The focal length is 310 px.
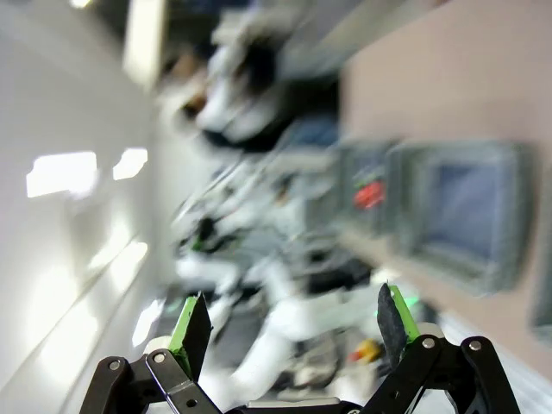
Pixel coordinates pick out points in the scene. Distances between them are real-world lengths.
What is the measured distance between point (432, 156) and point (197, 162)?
19.130ft

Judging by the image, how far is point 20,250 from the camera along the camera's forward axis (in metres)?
1.594

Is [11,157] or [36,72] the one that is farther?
[36,72]

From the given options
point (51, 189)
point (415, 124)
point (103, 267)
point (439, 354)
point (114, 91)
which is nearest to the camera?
point (439, 354)

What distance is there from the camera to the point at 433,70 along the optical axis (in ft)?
1.763

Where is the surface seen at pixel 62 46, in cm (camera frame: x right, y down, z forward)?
(-186.2, -147.5, 203.5)

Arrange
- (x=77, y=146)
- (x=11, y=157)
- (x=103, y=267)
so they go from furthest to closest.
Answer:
(x=103, y=267) → (x=77, y=146) → (x=11, y=157)

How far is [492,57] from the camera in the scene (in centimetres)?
38.0

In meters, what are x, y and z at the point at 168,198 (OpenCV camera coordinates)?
(-2.077, -0.309, 5.953)

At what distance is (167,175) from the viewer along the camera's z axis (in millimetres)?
5924

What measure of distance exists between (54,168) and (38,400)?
5.895 ft

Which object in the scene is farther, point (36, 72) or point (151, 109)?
point (151, 109)

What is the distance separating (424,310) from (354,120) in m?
0.602

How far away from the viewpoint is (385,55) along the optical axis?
70.9 centimetres

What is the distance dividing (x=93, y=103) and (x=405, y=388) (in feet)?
12.342

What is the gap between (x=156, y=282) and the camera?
558.9 cm

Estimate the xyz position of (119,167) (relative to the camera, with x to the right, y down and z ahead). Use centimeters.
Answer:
(-211.1, -63.6, 392.0)

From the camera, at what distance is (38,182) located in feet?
6.184

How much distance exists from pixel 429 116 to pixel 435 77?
3.35 inches

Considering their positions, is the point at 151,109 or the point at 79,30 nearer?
the point at 79,30

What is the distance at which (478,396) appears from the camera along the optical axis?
0.230 ft

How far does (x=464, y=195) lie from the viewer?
0.490m

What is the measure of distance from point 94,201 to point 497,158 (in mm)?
3452
